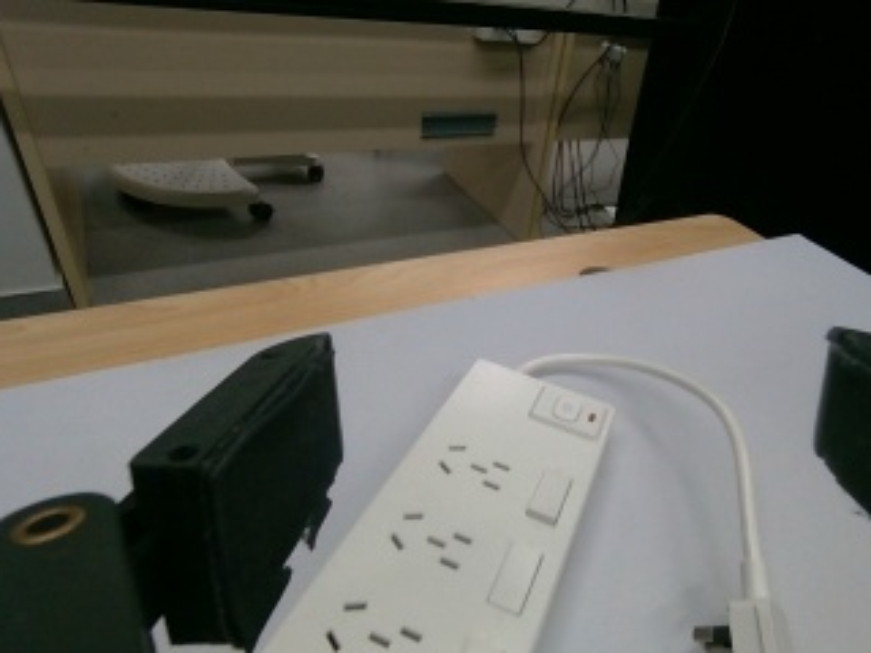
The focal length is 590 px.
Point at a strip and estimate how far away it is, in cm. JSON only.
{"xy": [472, 531], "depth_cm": 24.8}
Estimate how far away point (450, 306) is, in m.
0.42
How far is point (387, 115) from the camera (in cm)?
141.6
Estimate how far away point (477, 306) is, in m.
0.43
